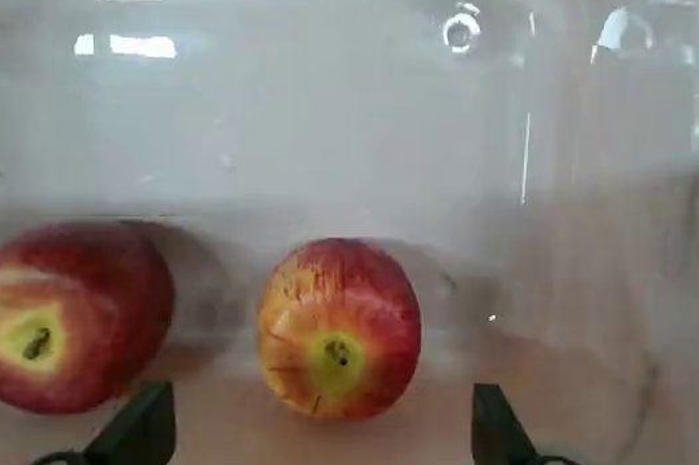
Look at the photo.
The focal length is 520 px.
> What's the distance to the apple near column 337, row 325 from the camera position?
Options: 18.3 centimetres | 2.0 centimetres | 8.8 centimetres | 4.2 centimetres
18.3 centimetres
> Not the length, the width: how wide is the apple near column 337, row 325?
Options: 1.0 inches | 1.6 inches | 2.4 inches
2.4 inches
